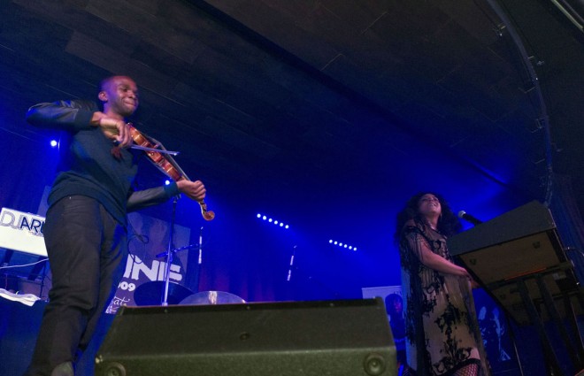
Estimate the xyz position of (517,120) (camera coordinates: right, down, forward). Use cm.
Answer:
(240, -72, 444)

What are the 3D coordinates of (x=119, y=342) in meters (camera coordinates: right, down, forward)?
(-0.34, 0.30, 0.81)

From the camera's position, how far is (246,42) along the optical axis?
143 inches

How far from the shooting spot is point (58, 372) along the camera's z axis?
4.13 feet

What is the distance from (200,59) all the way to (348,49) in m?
1.33

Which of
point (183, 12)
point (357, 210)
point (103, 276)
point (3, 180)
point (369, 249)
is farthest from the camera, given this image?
point (369, 249)

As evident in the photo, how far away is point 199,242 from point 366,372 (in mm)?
5053

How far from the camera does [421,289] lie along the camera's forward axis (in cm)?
250

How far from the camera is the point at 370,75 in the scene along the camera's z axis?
155 inches

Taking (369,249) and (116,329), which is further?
(369,249)

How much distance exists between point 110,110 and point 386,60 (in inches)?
96.2

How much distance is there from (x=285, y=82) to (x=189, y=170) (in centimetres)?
197

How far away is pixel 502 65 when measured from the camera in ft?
12.6

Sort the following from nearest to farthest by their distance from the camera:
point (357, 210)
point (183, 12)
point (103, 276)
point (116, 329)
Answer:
point (116, 329), point (103, 276), point (183, 12), point (357, 210)

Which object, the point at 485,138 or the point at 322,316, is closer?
the point at 322,316

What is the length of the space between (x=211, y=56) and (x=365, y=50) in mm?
1369

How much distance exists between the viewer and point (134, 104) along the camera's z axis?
2.50 meters

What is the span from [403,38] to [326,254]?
4.36 metres

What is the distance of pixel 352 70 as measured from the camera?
388 centimetres

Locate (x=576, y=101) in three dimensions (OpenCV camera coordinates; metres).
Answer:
(2.88, -0.88, 4.22)

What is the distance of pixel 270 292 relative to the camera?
6039 mm

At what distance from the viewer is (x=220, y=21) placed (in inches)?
136

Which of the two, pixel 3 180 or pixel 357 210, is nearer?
pixel 3 180
